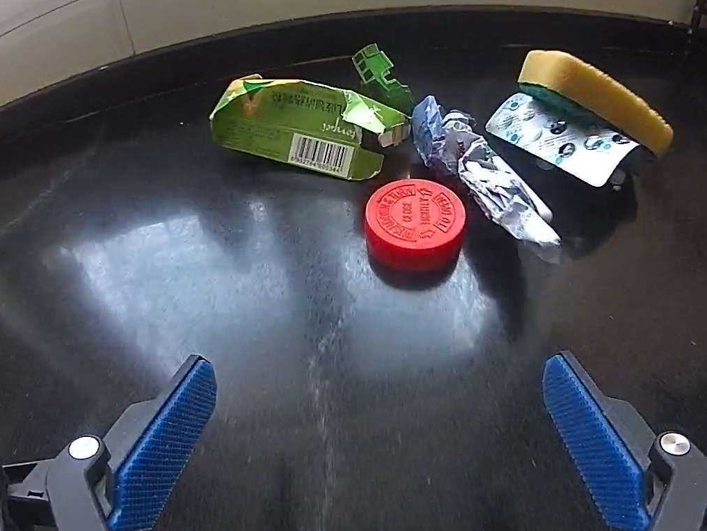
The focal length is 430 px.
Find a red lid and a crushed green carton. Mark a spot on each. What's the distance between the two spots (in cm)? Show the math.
Red lid: at (417, 222), depth ≈ 20.7 cm
Crushed green carton: at (298, 126), depth ≈ 25.3 cm
Difference in the image plane ≈ 9.1 cm
Depth difference = 25.3 − 20.7 = 4.6 cm
Straight-line distance = √(difference in the image plane² + depth difference²) = √(9.1² + 4.6²) = 10.2 cm
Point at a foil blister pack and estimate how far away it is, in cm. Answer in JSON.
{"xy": [561, 139], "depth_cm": 23.4}
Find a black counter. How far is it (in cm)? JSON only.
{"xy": [164, 316], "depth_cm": 19.2}
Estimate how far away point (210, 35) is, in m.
0.34
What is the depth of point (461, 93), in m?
0.33
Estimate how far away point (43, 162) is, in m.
0.30
